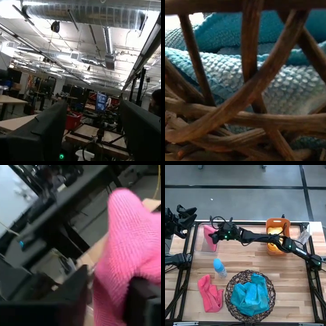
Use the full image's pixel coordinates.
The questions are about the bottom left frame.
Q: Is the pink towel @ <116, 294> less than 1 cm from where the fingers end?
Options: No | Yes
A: No
